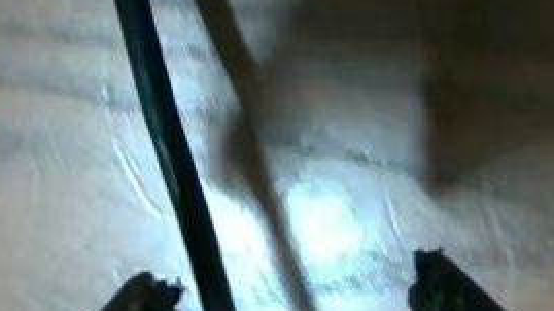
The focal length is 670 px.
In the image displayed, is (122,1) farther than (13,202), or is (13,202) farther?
(13,202)

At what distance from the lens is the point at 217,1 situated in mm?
100

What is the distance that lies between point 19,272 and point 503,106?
92 millimetres

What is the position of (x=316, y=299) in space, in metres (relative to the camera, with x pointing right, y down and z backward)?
(0.007, 0.025, -0.122)

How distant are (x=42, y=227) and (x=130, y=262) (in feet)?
0.057

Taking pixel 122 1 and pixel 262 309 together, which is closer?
pixel 122 1

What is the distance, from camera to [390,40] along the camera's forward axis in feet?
0.324

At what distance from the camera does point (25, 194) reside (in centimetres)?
12.1

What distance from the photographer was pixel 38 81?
11.0cm

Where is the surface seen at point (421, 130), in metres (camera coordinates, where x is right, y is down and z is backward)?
(0.022, -0.004, -0.104)

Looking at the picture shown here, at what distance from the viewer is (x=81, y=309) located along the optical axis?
0.131m

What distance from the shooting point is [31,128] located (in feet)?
0.375

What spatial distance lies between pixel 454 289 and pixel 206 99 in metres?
0.047

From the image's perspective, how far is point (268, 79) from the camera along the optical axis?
0.104m

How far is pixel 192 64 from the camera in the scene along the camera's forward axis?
4.12 inches

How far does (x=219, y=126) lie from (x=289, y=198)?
1.7 centimetres

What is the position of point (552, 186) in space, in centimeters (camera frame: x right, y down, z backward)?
(4.3, 0.5, -10.6)

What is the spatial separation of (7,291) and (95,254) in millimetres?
22

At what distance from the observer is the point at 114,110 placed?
11.0cm

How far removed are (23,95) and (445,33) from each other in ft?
0.228
